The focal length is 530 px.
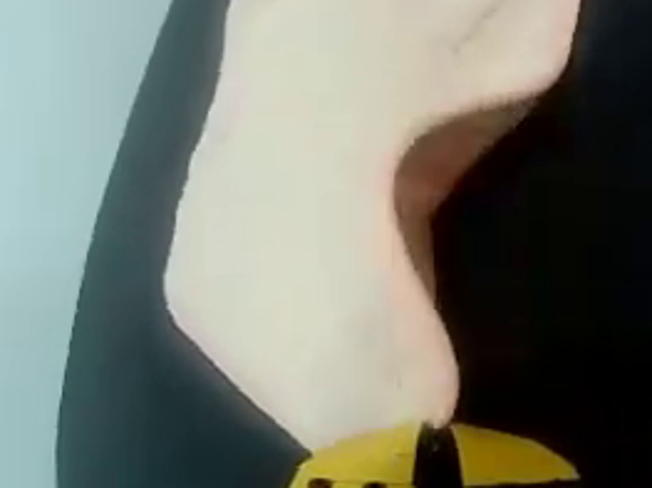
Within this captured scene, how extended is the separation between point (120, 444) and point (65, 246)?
1.129ft

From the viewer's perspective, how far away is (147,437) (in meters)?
0.349

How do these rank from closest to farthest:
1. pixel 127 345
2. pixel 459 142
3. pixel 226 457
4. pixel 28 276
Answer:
pixel 459 142, pixel 226 457, pixel 127 345, pixel 28 276

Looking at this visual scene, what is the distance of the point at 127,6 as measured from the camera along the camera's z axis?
669 millimetres

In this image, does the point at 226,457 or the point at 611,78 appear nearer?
the point at 611,78

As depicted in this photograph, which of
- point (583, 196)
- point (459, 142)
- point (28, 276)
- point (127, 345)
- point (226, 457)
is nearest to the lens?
point (583, 196)

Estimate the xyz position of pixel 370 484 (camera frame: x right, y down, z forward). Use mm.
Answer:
(6, 44, 90)

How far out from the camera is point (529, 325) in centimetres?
14.0

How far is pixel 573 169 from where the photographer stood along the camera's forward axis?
0.139 meters

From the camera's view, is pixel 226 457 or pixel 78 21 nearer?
pixel 226 457

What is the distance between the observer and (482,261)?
15.6 centimetres

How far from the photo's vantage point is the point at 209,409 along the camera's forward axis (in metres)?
0.279

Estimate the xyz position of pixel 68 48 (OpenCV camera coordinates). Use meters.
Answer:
(-0.370, -0.251, 0.627)

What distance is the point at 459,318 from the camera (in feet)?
0.515

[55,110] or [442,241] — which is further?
[55,110]

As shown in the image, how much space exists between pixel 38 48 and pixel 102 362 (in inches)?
16.59

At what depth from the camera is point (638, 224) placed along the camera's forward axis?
123mm

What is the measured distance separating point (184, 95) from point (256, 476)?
352 mm

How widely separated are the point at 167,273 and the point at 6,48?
1.545 feet

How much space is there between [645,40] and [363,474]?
0.473 ft

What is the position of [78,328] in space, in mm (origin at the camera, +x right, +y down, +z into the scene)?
(-324, 112, 619)

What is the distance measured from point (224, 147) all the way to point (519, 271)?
0.223 m

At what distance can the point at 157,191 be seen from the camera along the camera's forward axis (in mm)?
445
